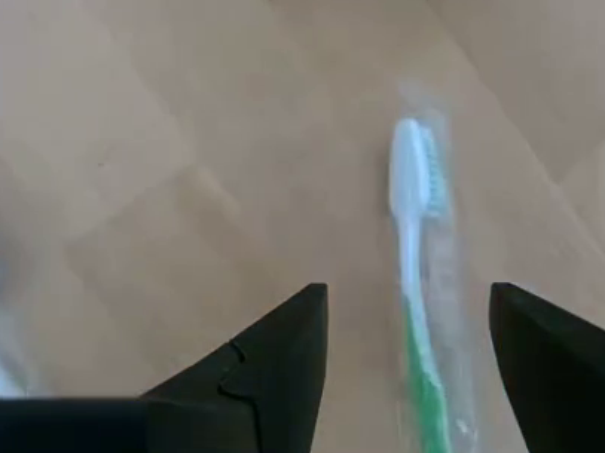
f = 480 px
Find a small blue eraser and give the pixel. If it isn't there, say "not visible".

not visible

Estimate depth: the wrapped green-handled toothbrush. A rough figure will do. Don't use digits. If it isn't there, say "not visible".

one hundred fifty-five millimetres

